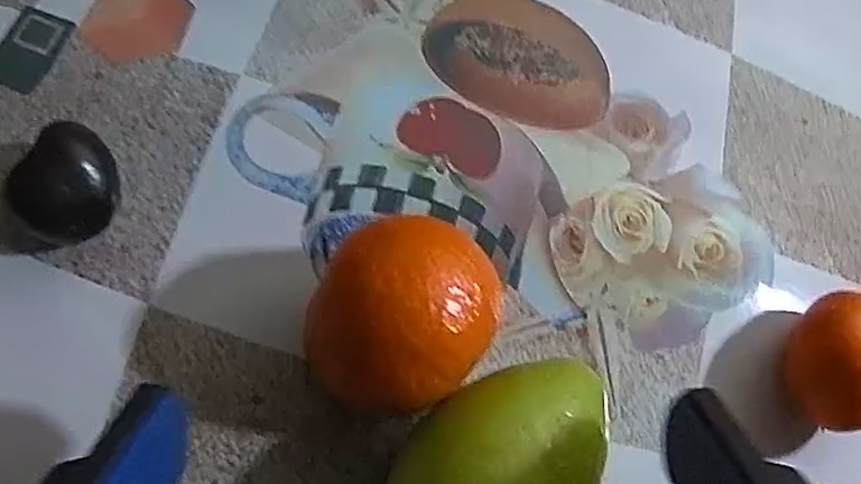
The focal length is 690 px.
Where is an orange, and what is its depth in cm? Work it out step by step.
Location: (403, 326)
Edge pixels: (370, 412), (437, 219)
Apparent size = √((437 − 370)² + (412 − 219)²) = 204 px
Real size ≈ 3.8 cm
Distance from the camera = focal length × real size ÷ apparent size = 690 × 3.8 ÷ 204 = 12.9 cm
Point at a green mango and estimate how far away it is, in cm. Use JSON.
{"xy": [493, 481], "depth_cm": 11.1}
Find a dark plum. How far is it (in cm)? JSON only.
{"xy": [63, 184], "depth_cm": 13.2}
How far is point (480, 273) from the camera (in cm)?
12.6
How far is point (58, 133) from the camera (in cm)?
13.4
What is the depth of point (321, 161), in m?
0.16
